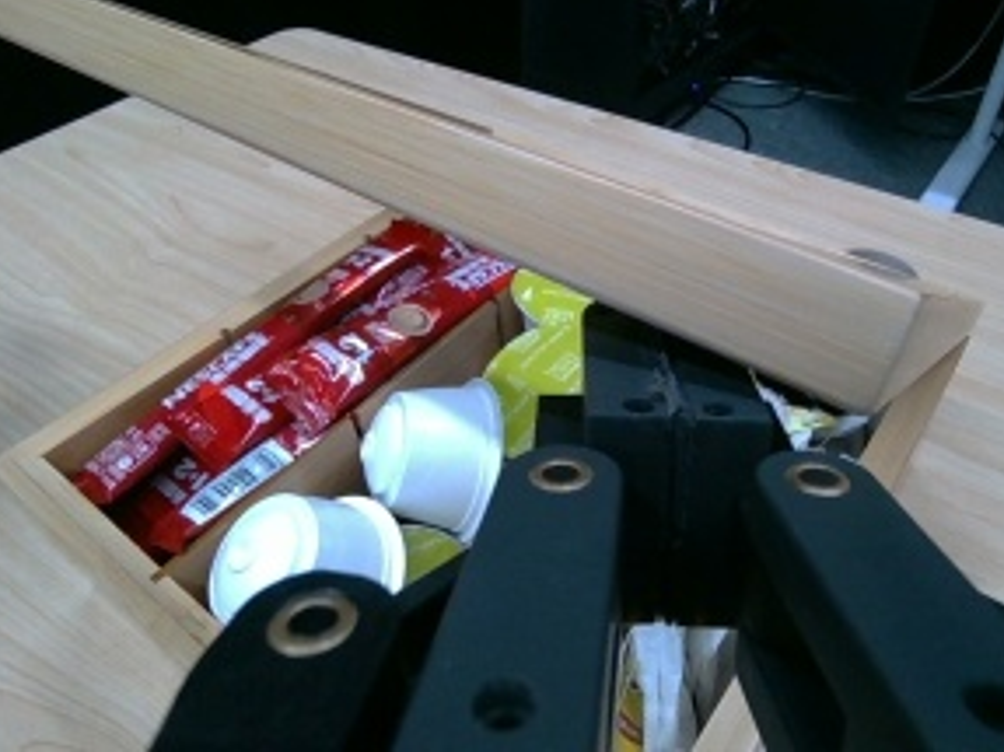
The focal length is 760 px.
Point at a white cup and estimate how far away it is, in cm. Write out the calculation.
Location: (432, 442)
Edges: (407, 515), (461, 386)
Size in the image = sqrt((461 - 407)^2 + (515 - 386)^2) = 140 px
True size: about 4.2 cm
Depth = focal length * true size / size in the image = 760 * 4.2 / 140 = 22.8 cm
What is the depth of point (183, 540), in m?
0.209
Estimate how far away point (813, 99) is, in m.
1.891
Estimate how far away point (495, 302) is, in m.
0.284
